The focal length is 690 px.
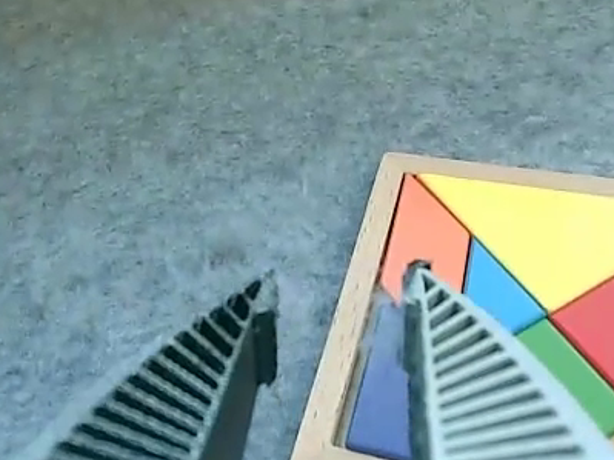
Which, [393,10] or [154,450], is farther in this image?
[393,10]

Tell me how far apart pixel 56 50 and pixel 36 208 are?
109 mm

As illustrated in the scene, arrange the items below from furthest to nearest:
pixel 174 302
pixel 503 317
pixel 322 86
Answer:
pixel 322 86
pixel 174 302
pixel 503 317

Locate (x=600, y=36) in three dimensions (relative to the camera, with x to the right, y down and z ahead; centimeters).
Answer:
(12.8, -8.5, 30.1)

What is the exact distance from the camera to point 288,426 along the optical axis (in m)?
0.207

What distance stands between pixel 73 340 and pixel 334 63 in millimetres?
163

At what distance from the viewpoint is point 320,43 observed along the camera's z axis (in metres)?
0.321

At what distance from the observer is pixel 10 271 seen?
25.5 cm

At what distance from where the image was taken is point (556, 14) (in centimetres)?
31.4

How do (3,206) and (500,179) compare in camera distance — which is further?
(3,206)

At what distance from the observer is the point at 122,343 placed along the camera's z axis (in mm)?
231

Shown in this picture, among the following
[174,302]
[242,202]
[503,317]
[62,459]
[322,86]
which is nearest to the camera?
[62,459]

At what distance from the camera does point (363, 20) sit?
329 millimetres

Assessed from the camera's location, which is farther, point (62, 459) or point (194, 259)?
point (194, 259)

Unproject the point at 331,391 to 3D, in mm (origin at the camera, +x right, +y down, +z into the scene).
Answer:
(7, 47, 205)

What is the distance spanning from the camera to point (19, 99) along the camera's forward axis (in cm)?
32.1

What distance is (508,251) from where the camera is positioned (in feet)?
0.736

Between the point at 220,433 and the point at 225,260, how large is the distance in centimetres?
14.9

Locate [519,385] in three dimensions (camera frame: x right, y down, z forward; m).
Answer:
(0.029, 0.021, 0.095)

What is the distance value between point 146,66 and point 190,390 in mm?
254

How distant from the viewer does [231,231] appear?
0.255m

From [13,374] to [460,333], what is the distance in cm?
17.3

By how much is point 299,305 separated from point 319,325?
1.0cm
